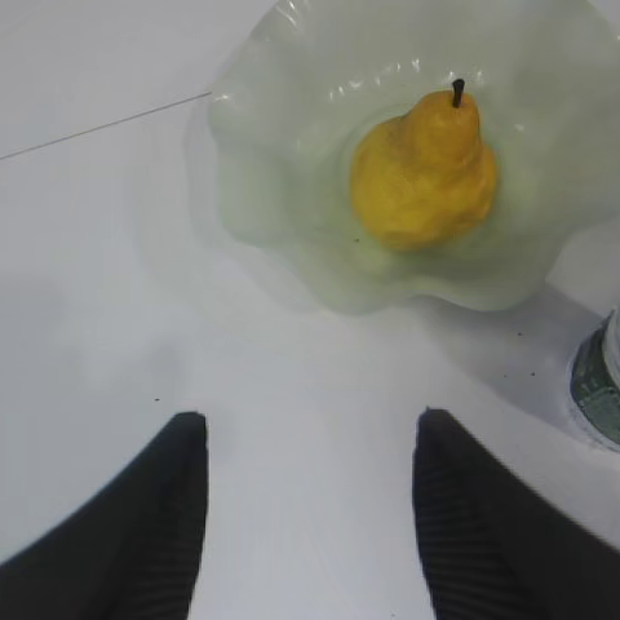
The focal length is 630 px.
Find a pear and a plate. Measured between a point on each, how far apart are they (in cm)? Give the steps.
Pear: pixel (423, 173), depth ≈ 29.9 cm
Plate: pixel (273, 168), depth ≈ 36.6 cm
Offset in the image plane ≈ 7.5 cm
Depth offset = 36.6 - 29.9 = 6.7 cm
Straight-line distance = sqrt(offset in the image plane^2 + depth offset^2) = sqrt(7.5^2 + 6.7^2) = 10.1 cm
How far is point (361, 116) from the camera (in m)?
0.39
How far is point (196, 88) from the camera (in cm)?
42.9
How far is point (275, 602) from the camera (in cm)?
30.2
